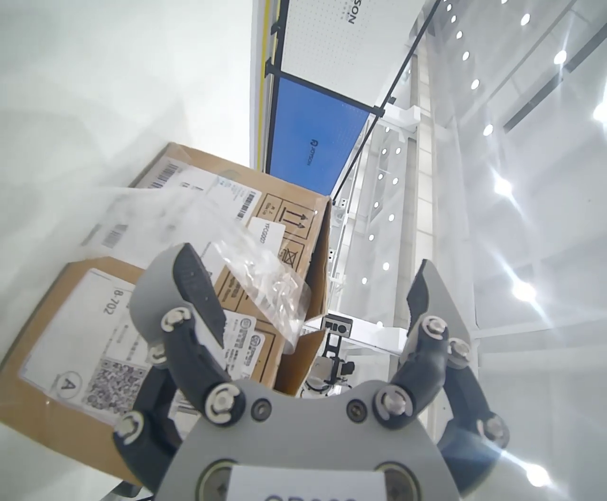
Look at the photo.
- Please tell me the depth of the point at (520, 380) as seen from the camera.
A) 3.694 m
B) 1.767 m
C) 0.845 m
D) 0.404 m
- A
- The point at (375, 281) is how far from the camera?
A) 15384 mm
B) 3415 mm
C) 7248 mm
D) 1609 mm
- C
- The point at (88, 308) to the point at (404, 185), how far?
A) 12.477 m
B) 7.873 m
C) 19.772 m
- B
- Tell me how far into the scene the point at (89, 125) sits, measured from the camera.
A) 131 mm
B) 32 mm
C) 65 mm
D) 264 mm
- A
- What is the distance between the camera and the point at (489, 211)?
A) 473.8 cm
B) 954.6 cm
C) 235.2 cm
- A
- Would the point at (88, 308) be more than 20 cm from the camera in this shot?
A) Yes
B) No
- B
